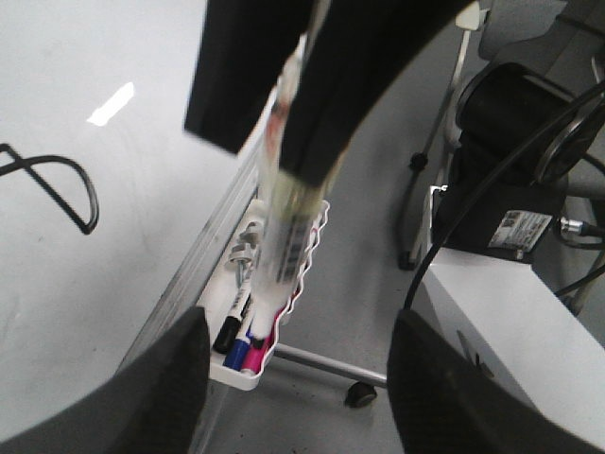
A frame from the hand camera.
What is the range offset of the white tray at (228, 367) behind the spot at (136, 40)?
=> 10.1 centimetres
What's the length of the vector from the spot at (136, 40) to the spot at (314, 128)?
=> 25.4 centimetres
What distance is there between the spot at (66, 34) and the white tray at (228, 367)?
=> 28.2 centimetres
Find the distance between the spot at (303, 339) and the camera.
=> 120.4 centimetres
